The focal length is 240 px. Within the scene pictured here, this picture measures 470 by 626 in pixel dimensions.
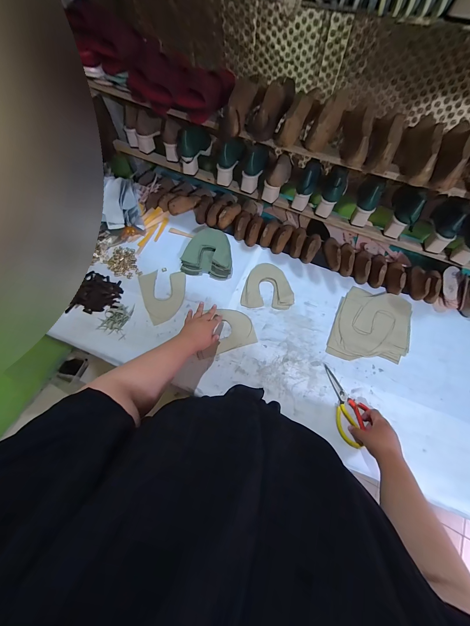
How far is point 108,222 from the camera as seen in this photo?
841 mm

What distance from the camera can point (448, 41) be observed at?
60.8 centimetres

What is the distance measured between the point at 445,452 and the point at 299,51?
1.245 meters

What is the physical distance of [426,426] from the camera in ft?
2.087

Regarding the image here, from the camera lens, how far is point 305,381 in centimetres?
68.2

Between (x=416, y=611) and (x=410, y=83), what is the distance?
1107 mm

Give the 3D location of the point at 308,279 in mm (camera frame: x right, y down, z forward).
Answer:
(254, -118, 825)

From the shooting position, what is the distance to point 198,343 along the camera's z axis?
0.606m

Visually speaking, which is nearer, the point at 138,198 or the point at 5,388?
the point at 138,198

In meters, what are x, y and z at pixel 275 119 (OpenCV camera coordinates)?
(0.108, -0.521, 0.637)

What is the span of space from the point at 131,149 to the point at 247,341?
0.897 m

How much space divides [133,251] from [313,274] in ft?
2.162

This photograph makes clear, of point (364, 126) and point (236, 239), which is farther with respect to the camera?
point (236, 239)

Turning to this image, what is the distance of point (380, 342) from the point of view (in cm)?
72.3

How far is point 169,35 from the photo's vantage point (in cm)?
86.7

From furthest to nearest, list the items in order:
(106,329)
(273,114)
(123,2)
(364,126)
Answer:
1. (123,2)
2. (106,329)
3. (273,114)
4. (364,126)

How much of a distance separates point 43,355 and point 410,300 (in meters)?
1.682

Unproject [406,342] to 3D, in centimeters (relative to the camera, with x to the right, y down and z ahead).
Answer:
(52.4, 9.1, 72.3)

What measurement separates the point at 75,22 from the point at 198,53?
16.30 inches

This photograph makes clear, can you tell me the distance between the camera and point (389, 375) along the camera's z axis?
69.1cm

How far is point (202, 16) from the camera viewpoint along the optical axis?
0.769 metres

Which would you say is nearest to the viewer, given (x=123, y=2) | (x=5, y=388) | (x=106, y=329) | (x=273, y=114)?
(x=273, y=114)

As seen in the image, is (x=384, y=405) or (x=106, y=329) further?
(x=106, y=329)
